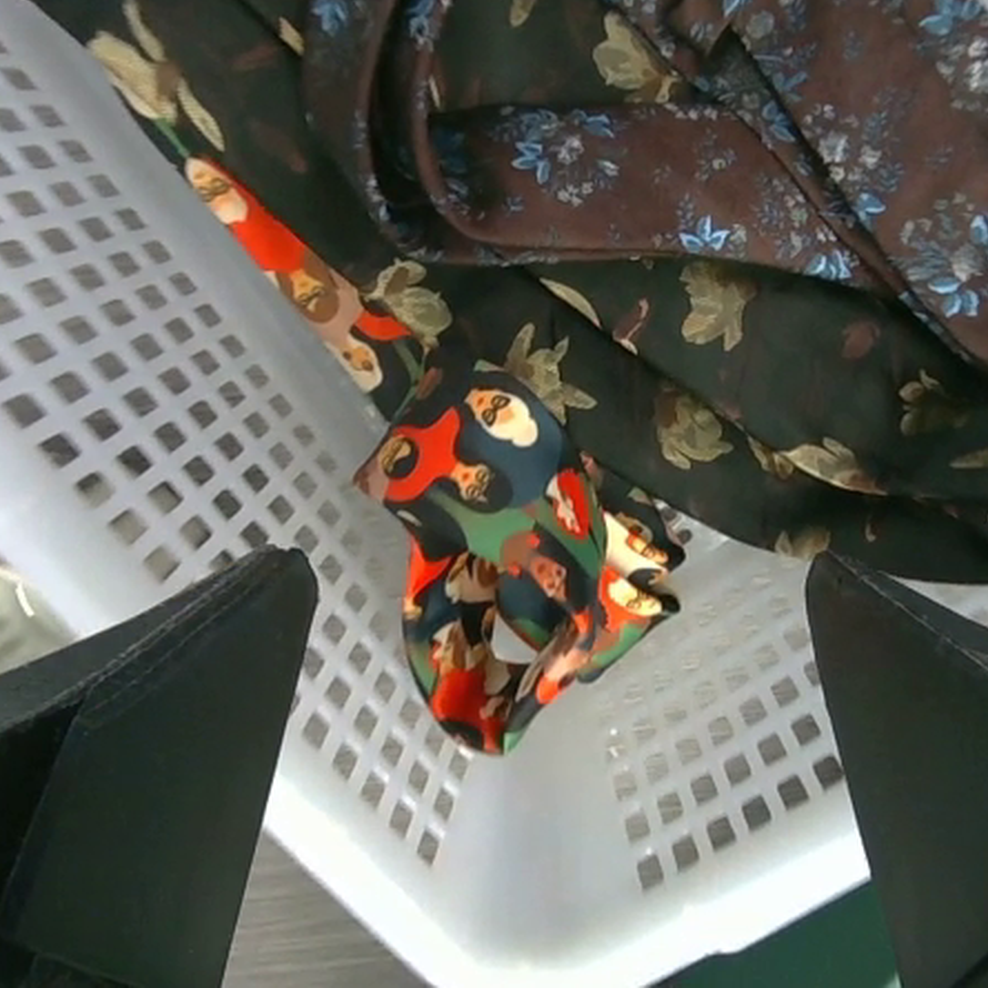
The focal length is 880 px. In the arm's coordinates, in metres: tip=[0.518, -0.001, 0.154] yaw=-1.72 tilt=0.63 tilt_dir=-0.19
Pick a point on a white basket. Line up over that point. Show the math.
White basket: at (65, 309)
Where the gripper would land: (551, 481)
Offset right in the picture ≈ -0.110 m
Offset up in the picture ≈ 0.039 m
Picture right, in the arm's axes = (cos(yaw), sin(yaw)) = (cos(-1.72), sin(-1.72)) = (-0.149, -0.989)
Picture up, in the arm's axes = (-sin(yaw), cos(yaw)) = (0.989, -0.149)
Move = offset right × picture right + offset up × picture up = -0.110 × (-0.149, -0.989) + 0.039 × (0.989, -0.149) = (0.055, 0.103) m
Goal = tip + move = (0.518, -0.001) + (0.055, 0.103) = (0.573, 0.102) m
Length of the move = √(0.055² + 0.103²) = 0.117 m
Lined up before moving (within 0.02 m)? 0.117 ≥ 0.02, so no
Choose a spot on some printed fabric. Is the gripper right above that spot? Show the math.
Printed fabric: at (809, 409)
Where the gripper would land: (551, 481)
Offset right in the picture ≈ 0.070 m
Offset up in the picture ≈ 0.011 m
Picture right, in the arm's axes = (cos(yaw), sin(yaw)) = (cos(-1.72), sin(-1.72)) = (-0.149, -0.989)
Picture up, in the arm's axes = (-sin(yaw), cos(yaw)) = (0.989, -0.149)
Move = offset right × picture right + offset up × picture up = 0.070 × (-0.149, -0.989) + 0.011 × (0.989, -0.149) = (0.000, -0.071) m
Goal = tip + move = (0.518, -0.001) + (0.000, -0.071) = (0.518, -0.072) m
Length of the move = √(0.000² + (-0.071)²) = 0.071 m
Lined up (within 0.02 m)? 0.071 ≥ 0.02, so no
